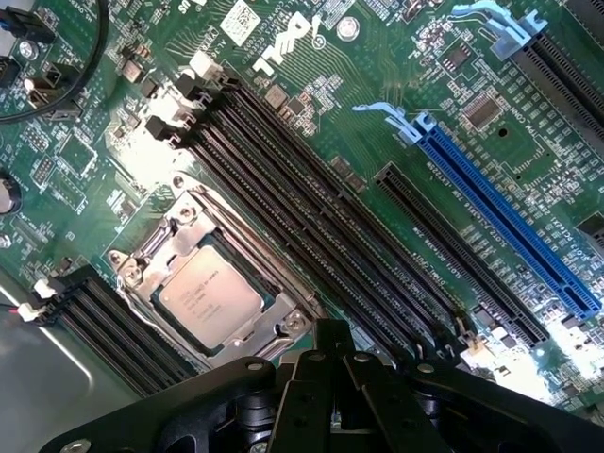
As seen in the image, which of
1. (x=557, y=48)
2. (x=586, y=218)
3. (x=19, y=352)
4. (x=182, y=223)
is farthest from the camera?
(x=19, y=352)

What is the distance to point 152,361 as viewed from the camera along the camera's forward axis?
0.198 meters

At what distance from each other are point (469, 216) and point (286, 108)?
0.084m

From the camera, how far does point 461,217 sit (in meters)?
0.145

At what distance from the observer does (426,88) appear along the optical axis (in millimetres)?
135

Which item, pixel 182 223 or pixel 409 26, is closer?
pixel 409 26

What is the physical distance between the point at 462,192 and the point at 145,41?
14.2 centimetres

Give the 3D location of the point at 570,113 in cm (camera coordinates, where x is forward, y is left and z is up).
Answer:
(12.2, -9.0, 3.9)

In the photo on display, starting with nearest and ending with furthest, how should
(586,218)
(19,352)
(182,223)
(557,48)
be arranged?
(557,48) → (586,218) → (182,223) → (19,352)

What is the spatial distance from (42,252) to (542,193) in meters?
0.238

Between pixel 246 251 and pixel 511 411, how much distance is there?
0.114m

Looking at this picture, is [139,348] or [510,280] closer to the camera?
[510,280]

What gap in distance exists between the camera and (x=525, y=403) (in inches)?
3.36

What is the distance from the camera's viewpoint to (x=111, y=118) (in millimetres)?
166

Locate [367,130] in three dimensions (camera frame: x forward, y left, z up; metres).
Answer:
(0.143, -0.026, 0.039)

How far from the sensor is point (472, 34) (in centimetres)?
12.7

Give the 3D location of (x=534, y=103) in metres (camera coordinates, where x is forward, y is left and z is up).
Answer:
(0.128, -0.082, 0.045)

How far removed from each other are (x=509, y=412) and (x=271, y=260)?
0.106 meters

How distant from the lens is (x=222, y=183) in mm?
160

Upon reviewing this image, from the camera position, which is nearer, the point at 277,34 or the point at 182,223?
the point at 277,34

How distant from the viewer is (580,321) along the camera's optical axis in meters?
0.146

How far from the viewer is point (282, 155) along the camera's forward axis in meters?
0.151

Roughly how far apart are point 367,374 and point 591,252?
103 millimetres
